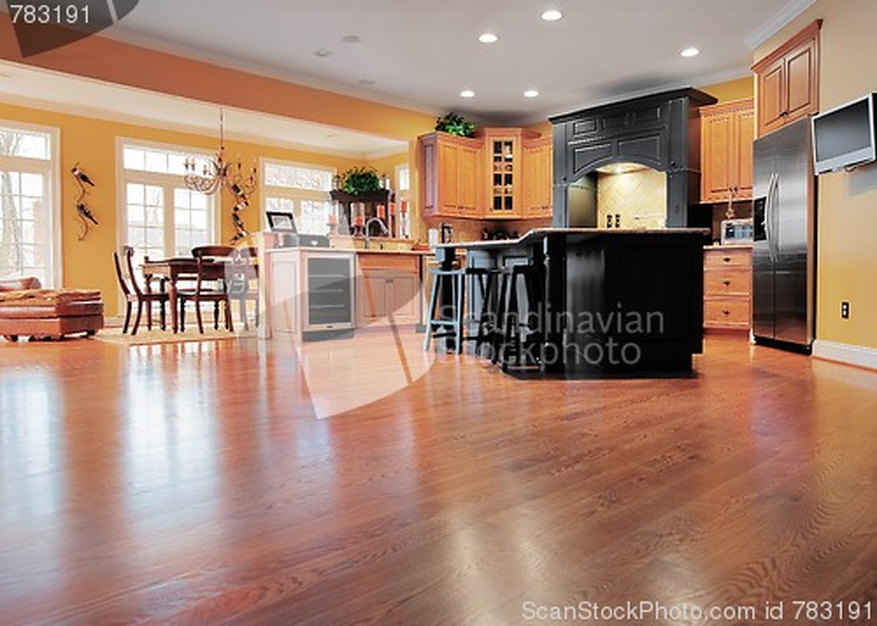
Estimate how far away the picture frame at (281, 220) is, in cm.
694.5
